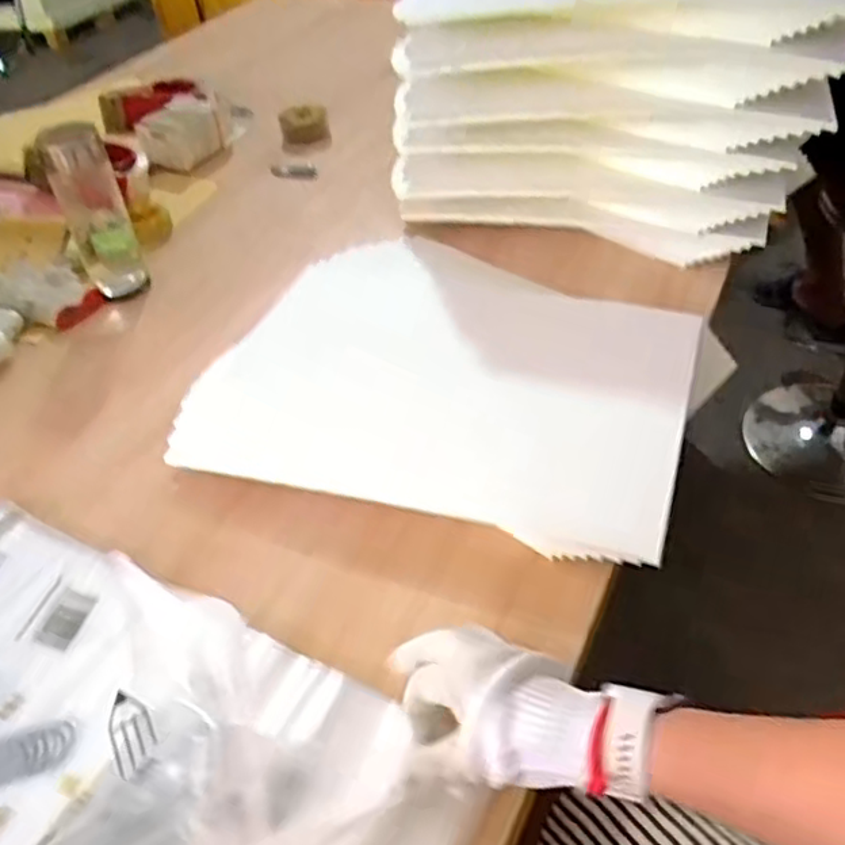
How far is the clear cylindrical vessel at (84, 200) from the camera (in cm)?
86.7
